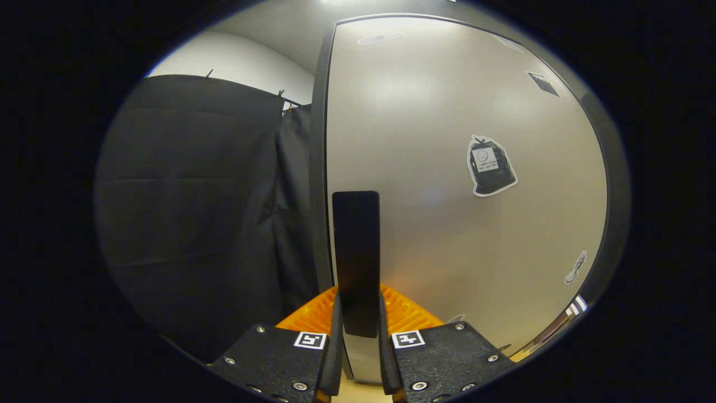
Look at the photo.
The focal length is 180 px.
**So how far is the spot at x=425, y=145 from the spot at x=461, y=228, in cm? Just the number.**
8.0

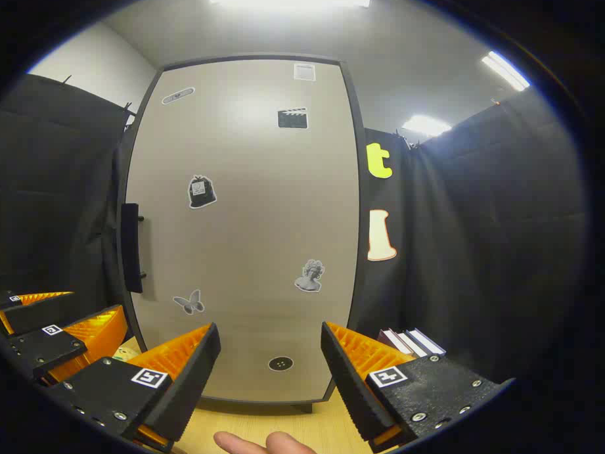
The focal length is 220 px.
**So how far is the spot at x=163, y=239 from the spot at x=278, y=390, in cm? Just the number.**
37.9

